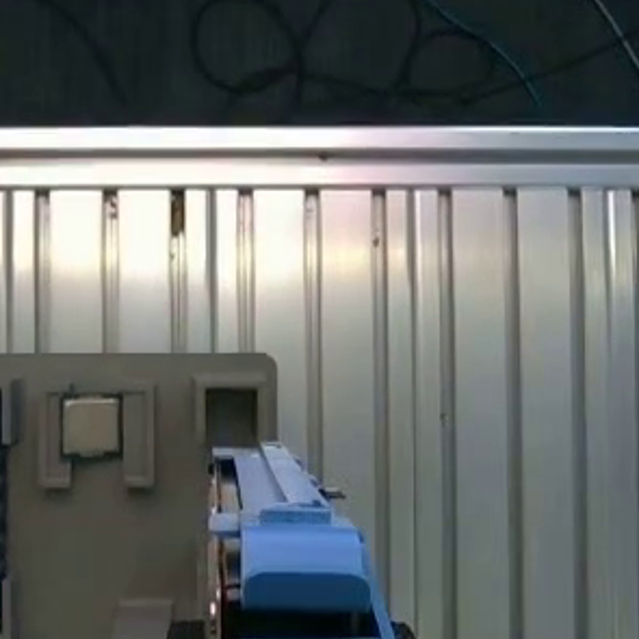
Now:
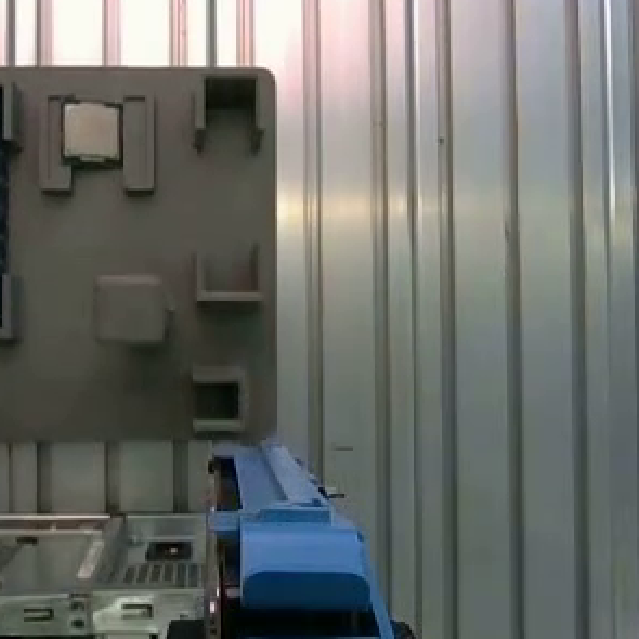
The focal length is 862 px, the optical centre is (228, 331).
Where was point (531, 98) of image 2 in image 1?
[536, 374]
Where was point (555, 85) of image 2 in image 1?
[560, 360]
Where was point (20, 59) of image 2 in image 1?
[18, 345]
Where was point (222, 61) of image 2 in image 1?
[223, 347]
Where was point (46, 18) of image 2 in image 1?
[45, 298]
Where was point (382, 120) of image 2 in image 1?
[385, 398]
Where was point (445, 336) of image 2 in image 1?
[447, 617]
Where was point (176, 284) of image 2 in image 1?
[177, 576]
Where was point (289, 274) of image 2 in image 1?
hidden
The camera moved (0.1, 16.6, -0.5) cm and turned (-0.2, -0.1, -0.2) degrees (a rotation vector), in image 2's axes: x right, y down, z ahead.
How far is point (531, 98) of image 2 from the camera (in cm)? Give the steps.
Match in image 1: (536, 374)
Lens distortion: small
With the camera's turn undone = (536, 374) rotated by (0.2, 0.1, 0.2) degrees = (537, 372)
Shift in y = 372 − 98 = 274 px
Pixels from centre = 372 − 331 = 41 px
Depth = (focal length × move down − pixels from centre × move ahead) / shift = (862 × 16.6 − 41 × (-0.5)) / 274 = (14309.2 − (-20.5)) / 274 = 14329.7 / 274 = 52.3 cm
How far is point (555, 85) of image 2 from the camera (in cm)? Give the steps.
Match in image 1: (560, 360)
Lens distortion: small
With the camera's turn undone = (560, 360) rotated by (0.2, 0.1, 0.2) degrees = (562, 358)
Shift in y = 358 − 85 = 273 px
Pixels from centre = 358 − 331 = 27 px
Depth = (focal length × move down − pixels from centre × move ahead) / shift = (862 × 16.6 − 27 × (-0.5)) / 273 = (14309.2 − (-13.5)) / 273 = 14322.7 / 273 = 52.5 cm
